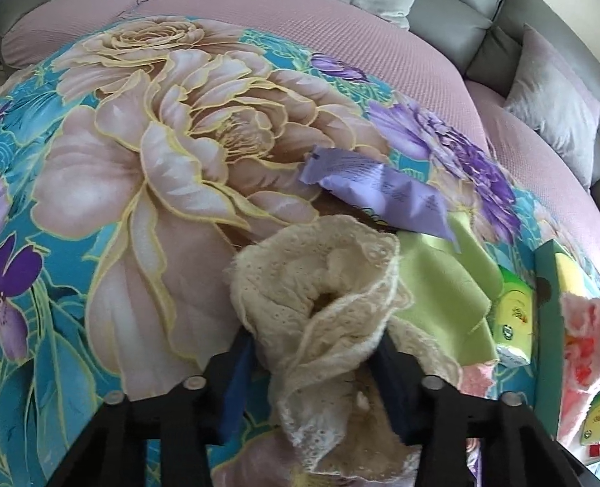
Which has more distance from the camera: the lilac packet at (380, 188) or the pink textured sofa seat at (312, 26)? Answer: pink textured sofa seat
In terms of distance to the camera, which is greater: the green cloth at (443, 293) or the surface at (141, 78)? Answer: surface at (141, 78)
Please report the distance between the lens and the surface at (115, 188). Measure in centimetres. Leave out the unit. Answer: 13.2
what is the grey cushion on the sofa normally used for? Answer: leaning on for comfort
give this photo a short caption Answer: gripper at a cream lacy cloth
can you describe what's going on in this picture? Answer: a dark two-fingered gripper is reaching in at a bunched-up cream lacy cloth on a bright floral fabric. a purple packet, a green cloth and some small colorful items lie nearby. behind them is a grey sofa with pink textured covers and a cushion.
Which of the two, the floral blanket at (108, 202) or the surface at (211, 409), is further from the camera? Answer: floral blanket at (108, 202)
